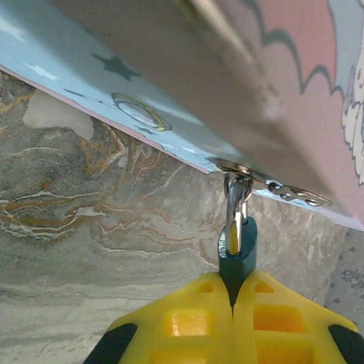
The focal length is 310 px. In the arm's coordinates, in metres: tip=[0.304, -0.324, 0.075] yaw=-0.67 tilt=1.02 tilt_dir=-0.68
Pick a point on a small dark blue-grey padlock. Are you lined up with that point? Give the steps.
Small dark blue-grey padlock: at (237, 254)
Spot straight below the gripper: (109, 233)
Offset right in the picture ≈ 0.000 m
Offset up in the picture ≈ 0.016 m, ignoring height (the point only appears below the landing spot because of the viewpoint)
Picture right, in the arm's axes = (cos(yaw), sin(yaw)) = (cos(-0.67), sin(-0.67)) = (0.784, -0.621)
Picture up, in the arm's axes = (-sin(yaw), cos(yaw)) = (0.621, 0.784)
Move = offset right * picture right + offset up * picture up = 0.000 * (0.784, -0.621) + 0.016 * (0.621, 0.784) = (0.010, 0.013) m
Target = tip + move = (0.304, -0.324) + (0.010, 0.013) = (0.314, -0.311) m
Length of the move = sqrt(0.010^2 + 0.013^2) = 0.016 m
Lined up (within 0.02 m)? 0.016 < 0.02, so yes
